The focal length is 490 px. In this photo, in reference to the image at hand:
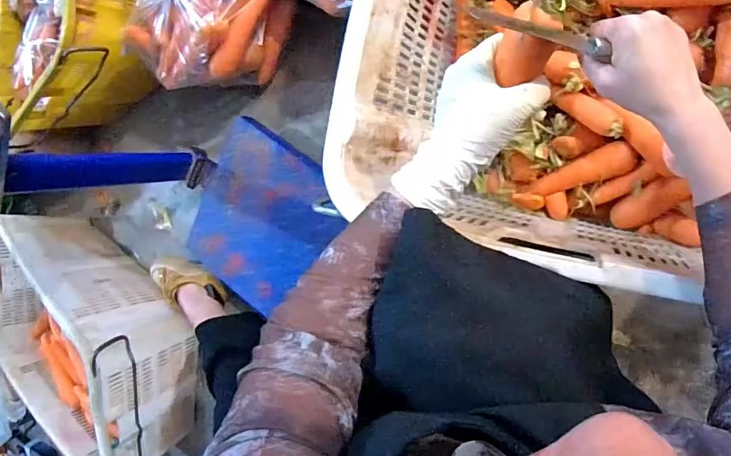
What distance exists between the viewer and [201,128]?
101.0 cm

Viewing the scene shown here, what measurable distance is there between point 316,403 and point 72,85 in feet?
2.67

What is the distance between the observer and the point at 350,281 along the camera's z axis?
0.38 m

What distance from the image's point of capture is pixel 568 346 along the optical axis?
360 mm

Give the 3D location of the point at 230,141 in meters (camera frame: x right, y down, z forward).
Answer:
(-0.248, -0.150, 0.857)

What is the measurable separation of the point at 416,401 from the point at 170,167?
2.415 ft

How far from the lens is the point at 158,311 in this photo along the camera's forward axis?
3.053 feet

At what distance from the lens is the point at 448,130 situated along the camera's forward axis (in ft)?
1.24

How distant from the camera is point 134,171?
915 mm

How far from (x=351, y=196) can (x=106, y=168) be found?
2.275 ft

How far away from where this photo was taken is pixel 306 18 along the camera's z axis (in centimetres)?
85.1

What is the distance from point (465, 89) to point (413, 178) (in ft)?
0.27

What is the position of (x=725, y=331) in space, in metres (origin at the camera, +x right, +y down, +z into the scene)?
(0.288, 0.096, 0.316)

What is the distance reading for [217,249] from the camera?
90.2 cm

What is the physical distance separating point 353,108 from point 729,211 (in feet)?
1.17

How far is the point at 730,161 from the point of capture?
0.29 meters

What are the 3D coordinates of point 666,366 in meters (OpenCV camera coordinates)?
(0.476, 0.244, 0.670)
